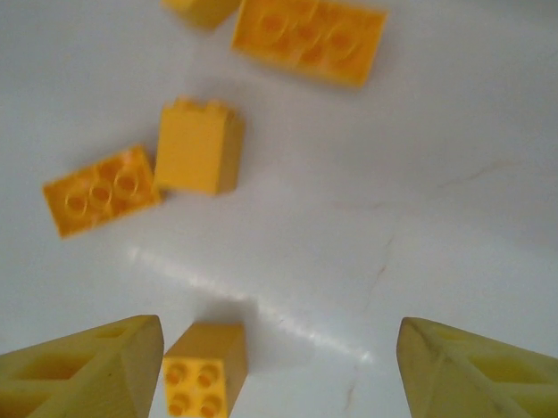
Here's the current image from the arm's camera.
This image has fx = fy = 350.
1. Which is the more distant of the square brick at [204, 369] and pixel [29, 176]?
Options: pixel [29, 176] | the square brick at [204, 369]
pixel [29, 176]
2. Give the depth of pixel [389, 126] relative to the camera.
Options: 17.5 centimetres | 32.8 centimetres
17.5 centimetres
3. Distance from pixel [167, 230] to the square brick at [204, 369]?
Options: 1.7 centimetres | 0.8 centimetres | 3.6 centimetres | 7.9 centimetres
7.9 centimetres
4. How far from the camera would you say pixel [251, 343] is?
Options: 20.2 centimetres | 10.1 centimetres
20.2 centimetres
